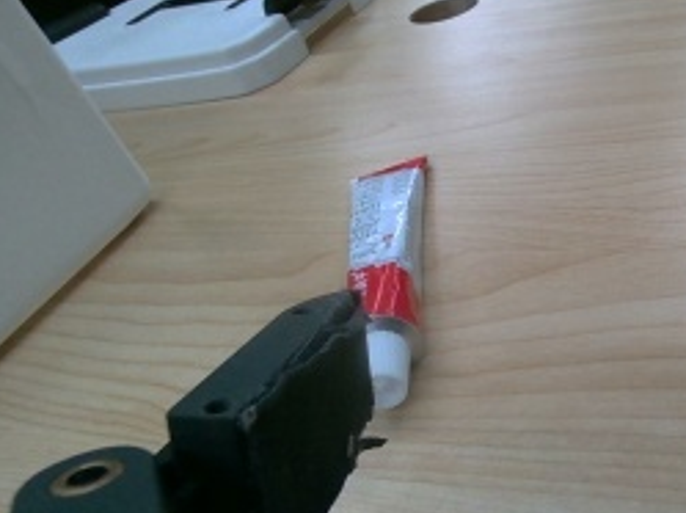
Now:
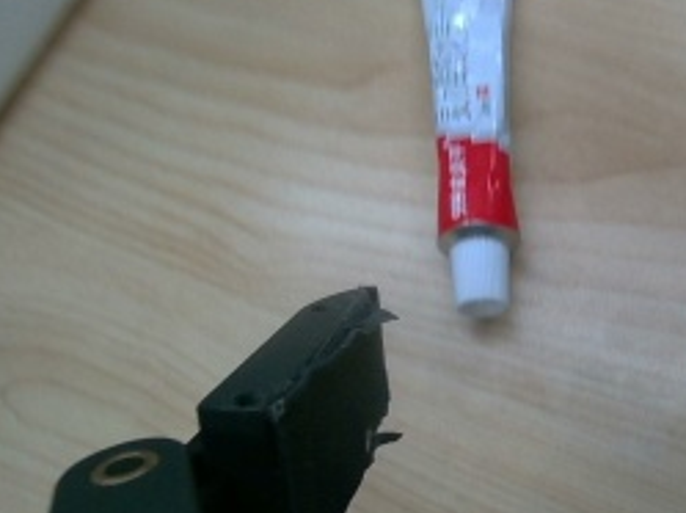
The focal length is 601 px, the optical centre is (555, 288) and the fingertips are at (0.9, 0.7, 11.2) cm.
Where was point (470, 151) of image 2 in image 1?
[372, 272]
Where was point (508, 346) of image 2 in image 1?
[416, 436]
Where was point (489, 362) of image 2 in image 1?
[397, 454]
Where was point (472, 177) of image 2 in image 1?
[373, 288]
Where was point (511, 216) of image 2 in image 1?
[413, 316]
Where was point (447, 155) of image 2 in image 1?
[354, 279]
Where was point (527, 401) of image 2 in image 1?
[435, 481]
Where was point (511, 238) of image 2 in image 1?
[414, 337]
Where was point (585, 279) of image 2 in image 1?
[490, 366]
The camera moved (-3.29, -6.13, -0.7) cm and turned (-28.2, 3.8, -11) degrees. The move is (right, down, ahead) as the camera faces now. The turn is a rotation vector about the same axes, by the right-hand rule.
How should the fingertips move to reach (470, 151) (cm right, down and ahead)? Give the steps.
In image 1: (372, 272)
Lens distortion: small
Without the rotation = (372, 272) rotated by (28.2, -3.8, 11) degrees = (331, -108)
Shift in y = -108 - 151 = -259 px
Pixels from centre = -108 - 288 = -396 px
Depth = (focal length × move down - pixels from centre × move ahead) / shift = (601 × (-6.13) - (-396) × (-0.7)) / (-259) = (-3684.13 - 277.2) / (-259) = -3961.33 / (-259) = 15.3 cm
Right of the camera = (x - centre x) × depth / focal length = (470 - 555) × 15.3 / 601 = -2.2 cm
Down from the camera = (y - centre y) × depth / focal length = (151 - 288) × 15.3 / 601 = -3.5 cm
Offset = (right, down, depth) - fingertips = (-2.2, -3.5, 15.3) - (0.9, 0.7, 11.2) = (-3.1, -4.2, 4.1) cm
If I closed now, would that point be between the fingertips? no
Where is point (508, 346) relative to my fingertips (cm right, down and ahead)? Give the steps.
In image 1: (416, 436)
Lens distortion: small
Without the rotation = (416, 436) rotated by (28.2, -3.8, 11) degrees = (373, 101)
Shift in y = 101 - 346 = -245 px
Pixels from centre = 101 - 288 = -187 px
Depth = (focal length × move down - pixels from centre × move ahead) / shift = (601 × (-6.13) - (-187) × (-0.7)) / (-245) = (-3684.13 - 130.9) / (-245) = -3815.03 / (-245) = 15.6 cm
Right of the camera = (x - centre x) × depth / focal length = (508 - 555) × 15.6 / 601 = -1.2 cm
Down from the camera = (y - centre y) × depth / focal length = (346 - 288) × 15.6 / 601 = 1.5 cm
Offset = (right, down, depth) - fingertips = (-1.2, 1.5, 15.6) - (0.9, 0.7, 11.2) = (-2.1, 0.8, 4.4) cm
If I closed now, would that point be between the fingertips? no
